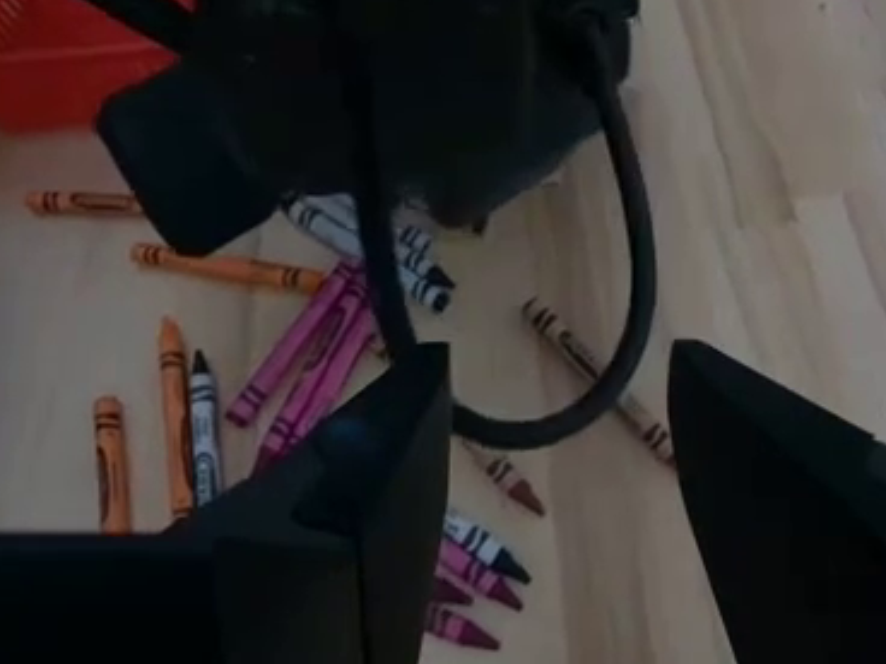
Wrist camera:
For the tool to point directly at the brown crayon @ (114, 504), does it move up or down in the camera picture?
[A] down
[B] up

[A]

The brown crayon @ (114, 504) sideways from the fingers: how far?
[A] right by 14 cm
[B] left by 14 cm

[B]

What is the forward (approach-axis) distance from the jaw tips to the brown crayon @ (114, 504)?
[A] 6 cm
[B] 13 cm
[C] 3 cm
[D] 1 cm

[B]

